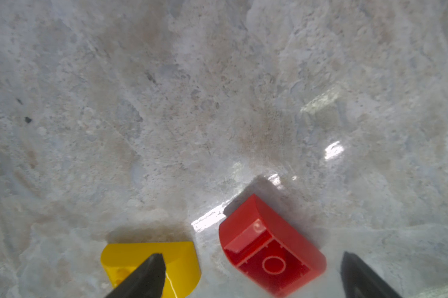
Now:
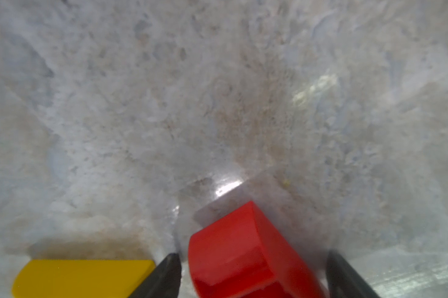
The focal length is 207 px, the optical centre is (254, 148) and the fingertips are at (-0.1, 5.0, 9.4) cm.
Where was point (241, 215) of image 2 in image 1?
[250, 201]
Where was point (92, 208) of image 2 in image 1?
[155, 203]
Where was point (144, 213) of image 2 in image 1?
[188, 205]
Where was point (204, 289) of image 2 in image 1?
[231, 255]
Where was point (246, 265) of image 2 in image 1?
[256, 234]
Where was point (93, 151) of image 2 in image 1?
[160, 164]
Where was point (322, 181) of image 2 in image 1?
[306, 178]
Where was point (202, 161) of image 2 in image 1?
[228, 168]
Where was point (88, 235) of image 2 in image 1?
[149, 223]
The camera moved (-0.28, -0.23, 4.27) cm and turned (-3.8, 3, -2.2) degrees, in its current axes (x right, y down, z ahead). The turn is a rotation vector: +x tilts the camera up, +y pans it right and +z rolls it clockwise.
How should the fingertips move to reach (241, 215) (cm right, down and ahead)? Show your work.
Match in image 1: (250, 201)
Lens distortion: small
Corrected for the turn = (250, 201) rotated by (3.8, -3, 2.2) degrees = (238, 186)
Parallax in y = 186 − 215 = -29 px
Pixels from centre = 186 − 148 = 38 px
Depth = (focal length × move down − pixels from centre × move ahead) / parallax = (207 × (-0.23) − 38 × 4.27) / (-29) = (-47.61 − 162.26) / (-29) = -209.87 / (-29) = 7.2 cm
Right of the camera ≈ -0.4 cm
Down from the camera ≈ 2.2 cm
From the fingertips = (right, down, depth) − fingertips = (-0.4, 2.2, 7.2) − (-0.1, 5.0, 9.4) = (-0.3, -2.8, -2.2) cm
If I closed now, would that point be between the fingertips? no
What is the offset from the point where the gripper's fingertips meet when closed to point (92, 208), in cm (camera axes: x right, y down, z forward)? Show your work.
Match in image 1: (155, 203)
Lens distortion: small
Corrected for the turn = (155, 203) rotated by (3.8, -3, 2.2) degrees = (141, 186)
Parallax in x = 141 − 92 = 49 px
Pixels from centre = 141 − 254 = -113 px
Depth = (focal length × move right − pixels from centre × move ahead) / parallax = (207 × (-0.28) − (-113) × 4.27) / 49 = (-57.96 − (-482.51)) / 49 = 424.55 / 49 = 8.7 cm
Right of the camera = (x − centre x) × depth / focal length = (92 − 254) × 8.7 / 207 = -6.8 cm
Down from the camera = (y − centre y) × depth / focal length = (208 − 148) × 8.7 / 207 = 2.5 cm
From the fingertips = (right, down, depth) − fingertips = (-6.8, 2.5, 8.7) − (-0.1, 5.0, 9.4) = (-6.7, -2.5, -0.7) cm
If I closed now, would that point be between the fingertips? no
